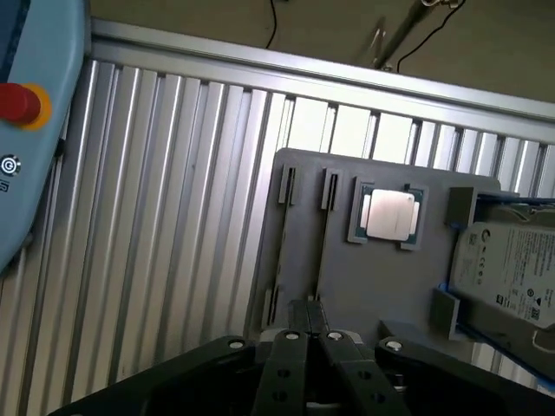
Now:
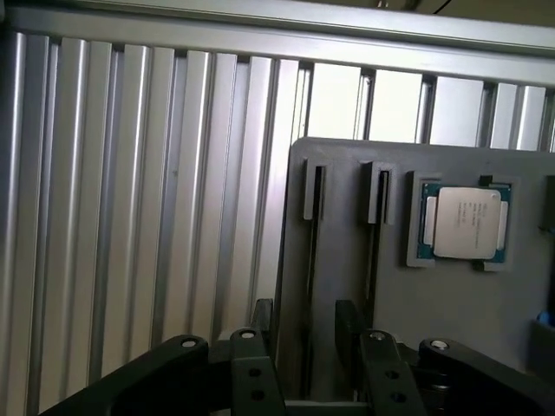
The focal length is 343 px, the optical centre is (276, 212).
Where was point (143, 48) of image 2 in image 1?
[178, 77]
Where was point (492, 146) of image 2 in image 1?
[416, 163]
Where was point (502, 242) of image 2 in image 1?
[414, 229]
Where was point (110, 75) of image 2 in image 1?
[154, 94]
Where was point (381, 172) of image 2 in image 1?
[332, 174]
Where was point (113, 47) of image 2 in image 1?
[157, 75]
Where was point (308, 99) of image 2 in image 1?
[290, 121]
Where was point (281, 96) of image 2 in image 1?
[271, 118]
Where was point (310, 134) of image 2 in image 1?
[289, 146]
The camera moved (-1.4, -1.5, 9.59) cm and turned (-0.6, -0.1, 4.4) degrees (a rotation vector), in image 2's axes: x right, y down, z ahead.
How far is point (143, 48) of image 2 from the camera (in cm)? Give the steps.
In image 1: (178, 77)
Lens distortion: small
Corrected for the turn = (178, 77) rotated by (0.6, 0.1, -4.4) degrees = (168, 81)
Shift in y = 81 − 48 = 33 px
Pixels from centre = 81 − 212 = -131 px
Depth = (focal length × move down − pixels from centre × move ahead) ÷ shift = (343 × (-1.5) − (-131) × 9.59) ÷ 33 = (-514.5 − (-1256.29)) ÷ 33 = 741.79 ÷ 33 = 22.5 cm
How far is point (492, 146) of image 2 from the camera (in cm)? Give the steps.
In image 1: (416, 163)
Lens distortion: small
Corrected for the turn = (416, 163) rotated by (0.6, 0.1, -4.4) degrees = (413, 149)
Shift in x = 413 − 492 = -79 px
Pixels from centre = 413 − 276 = 137 px
Depth = (focal length × move right − pixels from centre × move ahead) ÷ shift = (343 × (-1.4) − 137 × 9.59) ÷ (-79) = (-480.2 − 1313.83) ÷ (-79) = -1794.03 ÷ (-79) = 22.7 cm
